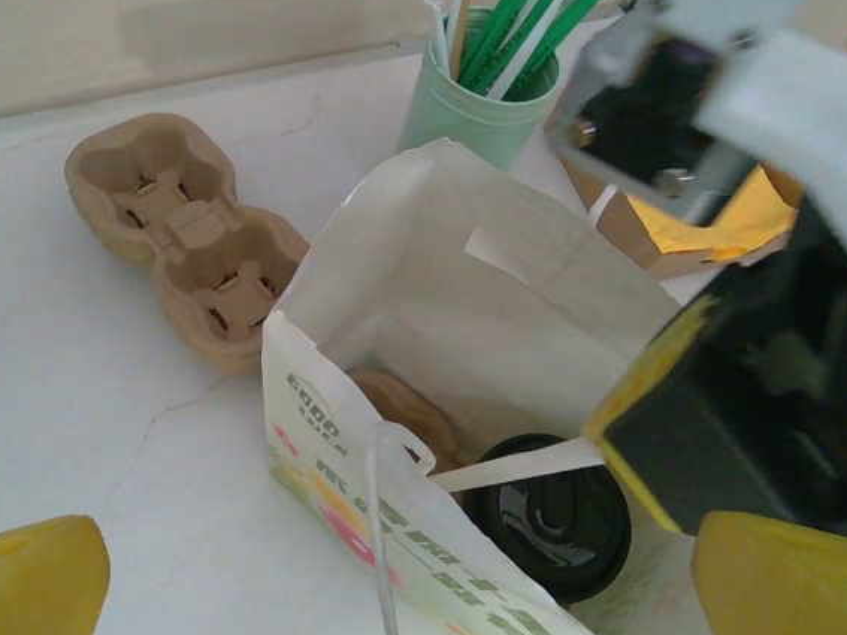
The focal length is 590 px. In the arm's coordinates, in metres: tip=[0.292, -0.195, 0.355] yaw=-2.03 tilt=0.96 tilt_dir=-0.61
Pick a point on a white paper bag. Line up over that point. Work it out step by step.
White paper bag: pixel (404, 268)
Spot straight below the gripper: (294, 619)
Offset right in the image ≈ 0.041 m
Offset up in the image ≈ 0.168 m
Image right, in the arm's axes = (cos(yaw), sin(yaw)) = (cos(-2.03), sin(-2.03)) = (-0.443, -0.896)
Image up, in the arm's axes = (-sin(yaw), cos(yaw)) = (0.896, -0.443)
Move = offset right * image right + offset up * image up = 0.041 * (-0.443, -0.896) + 0.168 * (0.896, -0.443) = (0.132, -0.111) m
Target = tip + move = (0.292, -0.195) + (0.132, -0.111) = (0.424, -0.306) m
Length of the move = sqrt(0.132^2 + (-0.111)^2) = 0.172 m
Already lined up (within 0.02 m)? 0.172 >= 0.02, so no
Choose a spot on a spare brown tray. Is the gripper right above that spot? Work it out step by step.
Spare brown tray: pixel (187, 238)
Spot straight below the gripper: (294, 619)
Offset right in the image ≈ -0.093 m
Offset up in the image ≈ 0.235 m
Image right, in the arm's axes = (cos(yaw), sin(yaw)) = (cos(-2.03), sin(-2.03)) = (-0.443, -0.896)
Image up, in the arm's axes = (-sin(yaw), cos(yaw)) = (0.896, -0.443)
Move = offset right * image right + offset up * image up = -0.093 * (-0.443, -0.896) + 0.235 * (0.896, -0.443) = (0.252, -0.021) m
Target = tip + move = (0.292, -0.195) + (0.252, -0.021) = (0.544, -0.216) m
Length of the move = sqrt(0.252^2 + (-0.021)^2) = 0.253 m
Lined up (within 0.02 m)? 0.253 >= 0.02, so no
